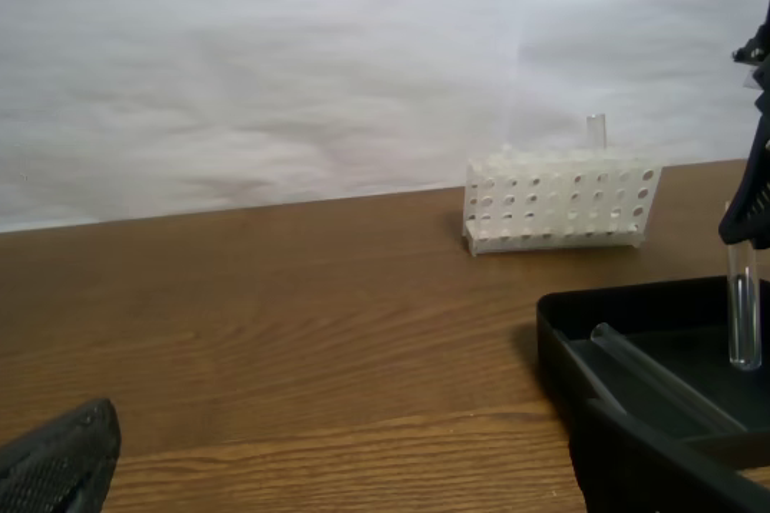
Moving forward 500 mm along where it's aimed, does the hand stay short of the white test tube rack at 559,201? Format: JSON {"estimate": false}
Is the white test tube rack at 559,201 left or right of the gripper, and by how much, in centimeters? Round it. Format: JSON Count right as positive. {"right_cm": 20}
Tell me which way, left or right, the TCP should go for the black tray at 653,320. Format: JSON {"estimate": "right"}
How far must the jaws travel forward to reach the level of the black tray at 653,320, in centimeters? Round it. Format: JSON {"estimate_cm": 24}
